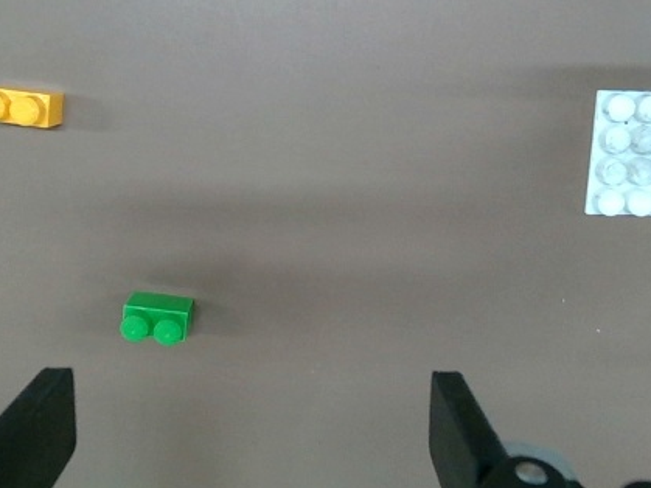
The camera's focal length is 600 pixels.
The remaining forward travel before the fingers are even with the green brick is 41.4 cm.
From the hand's current position, the green brick is to the left.
